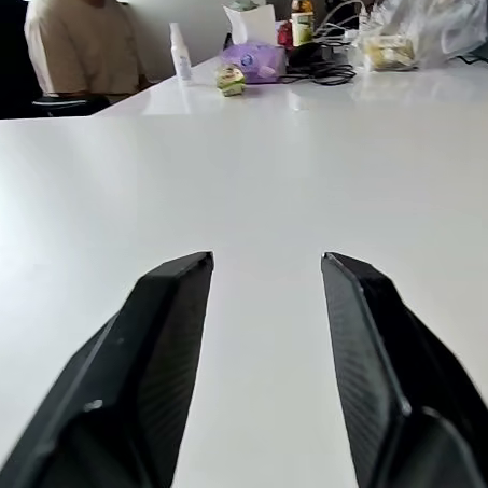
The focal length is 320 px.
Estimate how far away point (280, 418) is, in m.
0.131
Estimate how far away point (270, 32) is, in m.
0.686
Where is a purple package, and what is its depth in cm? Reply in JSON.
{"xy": [261, 63], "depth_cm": 67.0}
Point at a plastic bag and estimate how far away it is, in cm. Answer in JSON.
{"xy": [417, 29], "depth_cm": 66.4}
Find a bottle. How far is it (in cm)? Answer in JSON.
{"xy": [302, 5], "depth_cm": 86.1}
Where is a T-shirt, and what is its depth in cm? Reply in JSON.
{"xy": [82, 43], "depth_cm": 97.2}
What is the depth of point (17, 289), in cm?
20.5
